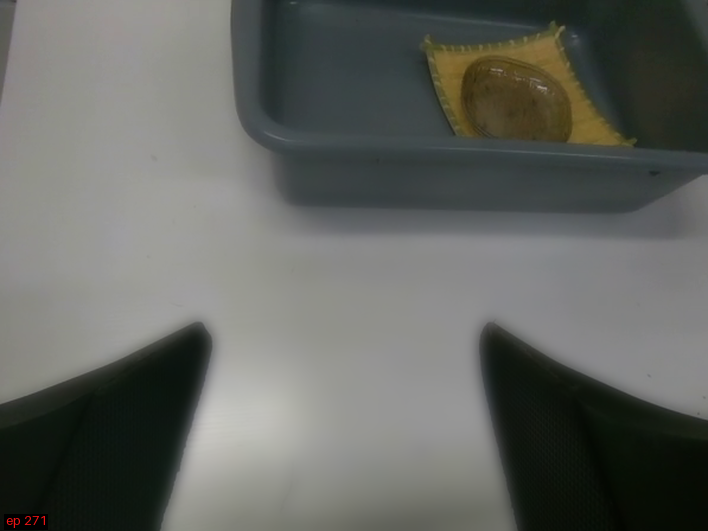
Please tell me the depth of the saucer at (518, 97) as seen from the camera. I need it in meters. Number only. 0.584
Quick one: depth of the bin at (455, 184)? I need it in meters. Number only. 0.451
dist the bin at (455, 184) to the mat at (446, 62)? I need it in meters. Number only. 0.229
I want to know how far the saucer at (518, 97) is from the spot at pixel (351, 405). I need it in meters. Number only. 0.429
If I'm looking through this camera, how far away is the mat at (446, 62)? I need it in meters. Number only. 0.592
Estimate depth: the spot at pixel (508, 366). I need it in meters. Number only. 0.116
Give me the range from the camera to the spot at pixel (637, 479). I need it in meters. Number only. 0.061
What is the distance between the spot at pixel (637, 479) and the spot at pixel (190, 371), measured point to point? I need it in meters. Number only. 0.110
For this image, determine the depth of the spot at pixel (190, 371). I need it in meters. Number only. 0.132
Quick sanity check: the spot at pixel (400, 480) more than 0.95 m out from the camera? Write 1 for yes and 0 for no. 0
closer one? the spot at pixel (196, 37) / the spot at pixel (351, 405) spot at pixel (351, 405)
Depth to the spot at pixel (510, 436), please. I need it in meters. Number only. 0.114
